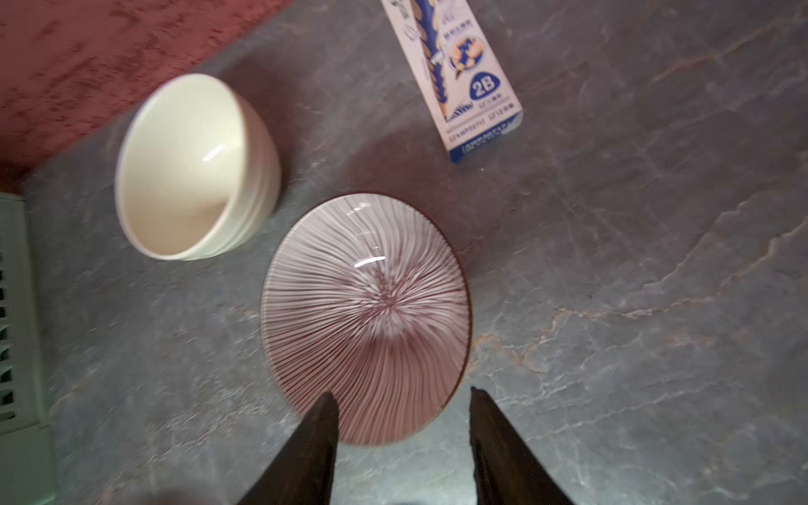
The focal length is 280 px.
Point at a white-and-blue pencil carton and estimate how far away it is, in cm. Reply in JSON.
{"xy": [463, 74], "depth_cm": 17.8}
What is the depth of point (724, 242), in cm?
14.3
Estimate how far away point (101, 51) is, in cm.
27.8
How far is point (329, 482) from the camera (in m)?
0.086
